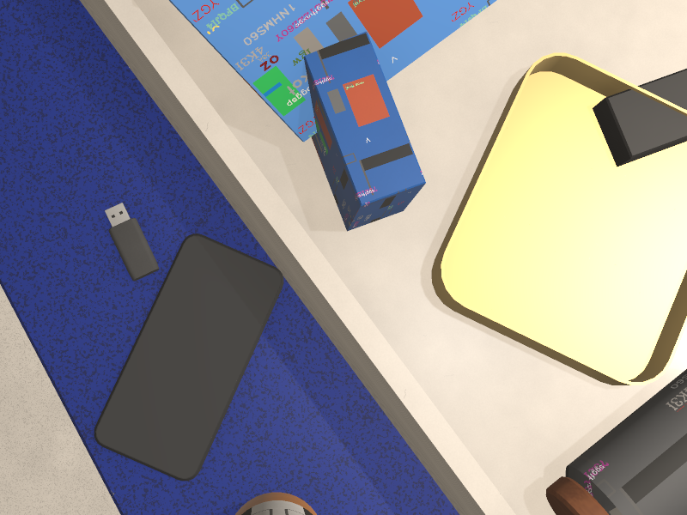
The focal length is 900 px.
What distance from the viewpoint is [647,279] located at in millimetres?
588

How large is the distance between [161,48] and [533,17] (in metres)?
0.27

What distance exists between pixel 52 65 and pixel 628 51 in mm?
381

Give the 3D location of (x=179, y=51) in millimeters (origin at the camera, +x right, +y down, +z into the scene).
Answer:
(-106, -133, 585)

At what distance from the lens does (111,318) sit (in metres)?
0.56

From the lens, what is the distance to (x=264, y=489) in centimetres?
55.5

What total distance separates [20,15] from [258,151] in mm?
177

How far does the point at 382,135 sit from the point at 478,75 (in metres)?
0.13

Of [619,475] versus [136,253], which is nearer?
[619,475]

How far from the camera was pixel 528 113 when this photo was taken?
1.958 feet

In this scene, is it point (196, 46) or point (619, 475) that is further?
point (196, 46)

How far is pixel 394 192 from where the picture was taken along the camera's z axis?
1.632 feet

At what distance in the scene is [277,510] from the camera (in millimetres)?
476

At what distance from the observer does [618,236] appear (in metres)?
0.59

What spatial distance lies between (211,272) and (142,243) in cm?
4.7

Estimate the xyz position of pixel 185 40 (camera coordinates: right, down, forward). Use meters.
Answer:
(-0.102, -0.141, 0.587)

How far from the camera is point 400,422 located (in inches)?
20.48

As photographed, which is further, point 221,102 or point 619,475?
point 221,102

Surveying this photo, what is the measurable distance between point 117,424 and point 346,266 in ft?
0.56

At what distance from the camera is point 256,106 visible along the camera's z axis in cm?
58.5

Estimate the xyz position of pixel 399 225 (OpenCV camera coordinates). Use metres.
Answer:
(0.036, -0.021, 0.582)
